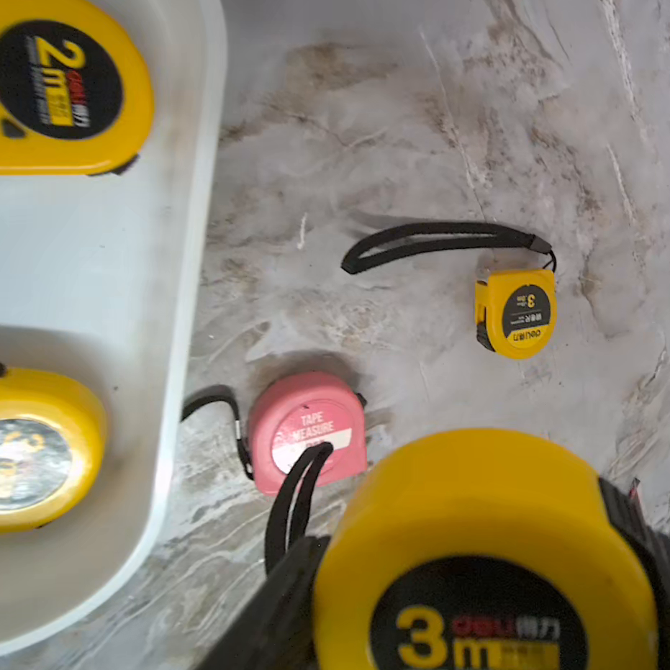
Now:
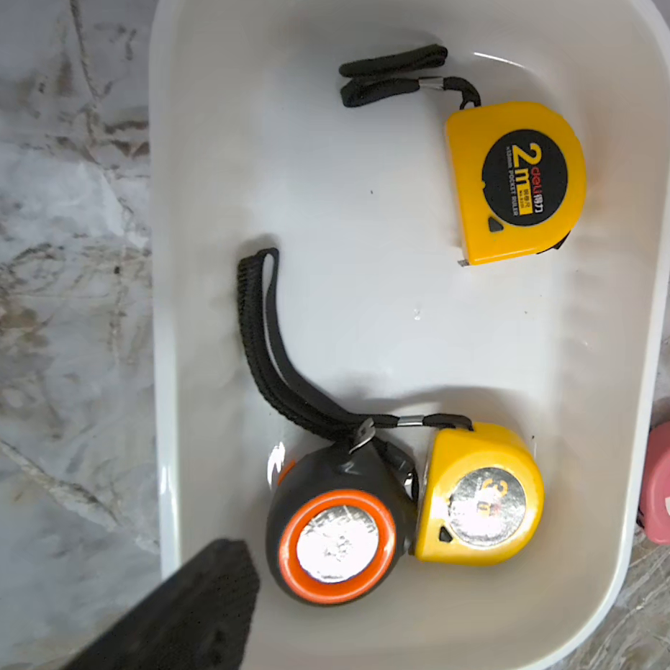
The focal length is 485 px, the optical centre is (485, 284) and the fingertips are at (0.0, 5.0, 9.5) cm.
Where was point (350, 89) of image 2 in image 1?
out of view
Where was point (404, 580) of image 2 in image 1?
out of view
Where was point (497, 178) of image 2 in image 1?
[13, 73]
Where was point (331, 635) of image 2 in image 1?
out of view
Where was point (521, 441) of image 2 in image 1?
[88, 391]
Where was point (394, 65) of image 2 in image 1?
out of view
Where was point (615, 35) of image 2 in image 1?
out of view
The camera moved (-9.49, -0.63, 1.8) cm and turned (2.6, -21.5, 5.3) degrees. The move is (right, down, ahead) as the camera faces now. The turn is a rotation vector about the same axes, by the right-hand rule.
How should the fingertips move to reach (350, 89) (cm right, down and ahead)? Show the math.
In image 1: out of view, so can't triangulate
Depth: about 19.2 cm
Right of the camera: about -5.4 cm
Down from the camera: about -7.3 cm
From the fingertips = (right, down, depth) - fingertips = (-5.4, -7.3, 19.2) - (0.0, 5.0, 9.5) = (-5.4, -12.3, 9.7) cm
Would closing now pinch that exact spot? no
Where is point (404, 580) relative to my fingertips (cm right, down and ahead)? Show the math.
In image 1: out of view, so can't triangulate
Depth: about 21.9 cm
Right of the camera: about -3.7 cm
Down from the camera: about 12.5 cm
From the fingertips = (right, down, depth) - fingertips = (-3.7, 12.5, 21.9) - (0.0, 5.0, 9.5) = (-3.7, 7.5, 12.4) cm
Would closing now pinch that exact spot? no
